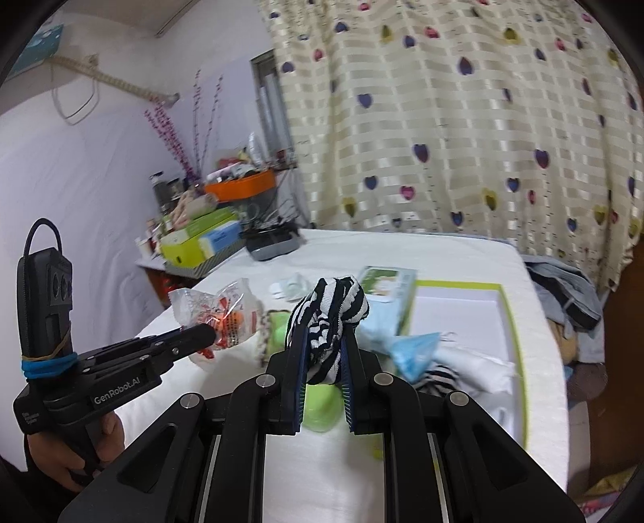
Input: Tell which is farther away: the wet-wipe pack at <387, 283> or the balled black-and-white striped sock at <328, 313>.
Output: The wet-wipe pack
Input: Along the viewing direction, how far away is the blue cloth at <417, 349>?
Output: 23.7cm
Input: Distance of the packet at <219, 311> from the lens?
Output: 18.7cm
Input: Along the viewing direction, how far away is the spot at pixel <237, 134>?
Output: 94.6cm
Input: How much further from the lens than the spot at pixel <223, 392> is the spot at pixel <134, 262>?
Output: 71.3cm
